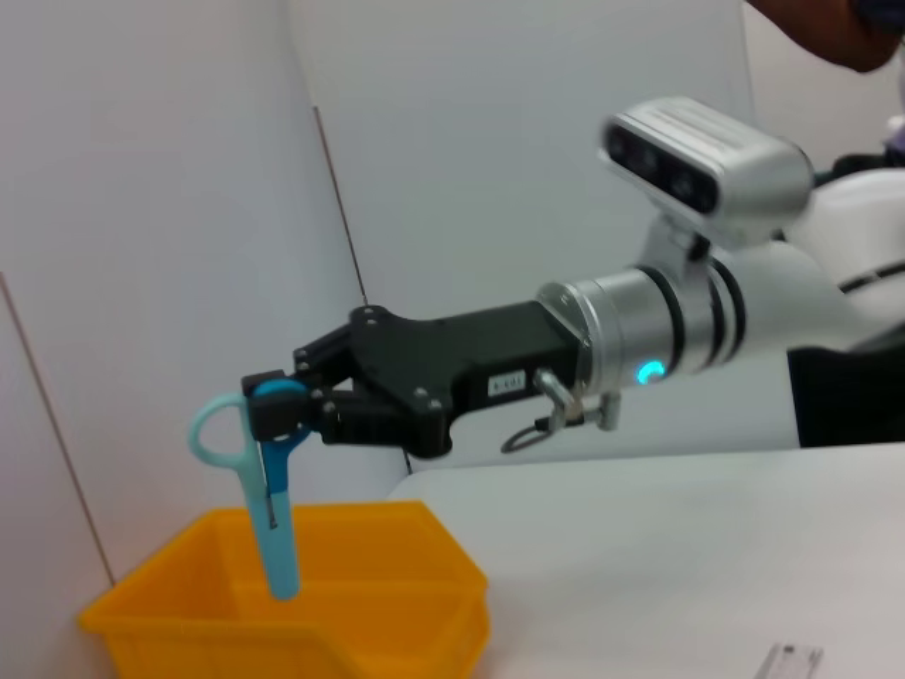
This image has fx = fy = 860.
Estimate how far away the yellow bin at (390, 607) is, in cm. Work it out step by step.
Actual span ≈ 24.4 cm
Opposite edges: (112, 590), (485, 590)
Span in the image = 485 - 112 = 373 px
Distance = focal length · actual span / span in the image = 860 · 24.4 / 373 = 56.3 cm
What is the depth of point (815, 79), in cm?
191.4
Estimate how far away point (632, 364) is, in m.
0.411
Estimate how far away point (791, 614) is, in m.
0.570
